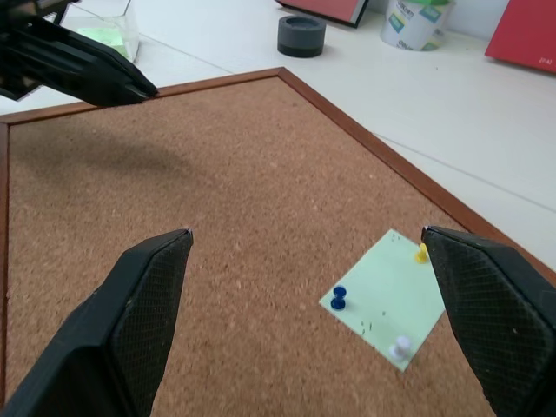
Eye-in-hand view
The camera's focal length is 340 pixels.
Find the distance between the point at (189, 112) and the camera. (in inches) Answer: 12 in.
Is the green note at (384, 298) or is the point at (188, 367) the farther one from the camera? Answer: The green note at (384, 298).
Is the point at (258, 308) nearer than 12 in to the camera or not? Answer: Yes.
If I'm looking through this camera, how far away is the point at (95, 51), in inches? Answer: 8 in.
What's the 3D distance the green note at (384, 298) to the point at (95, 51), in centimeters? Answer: 22 cm.
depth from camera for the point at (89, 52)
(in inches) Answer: 8 in.
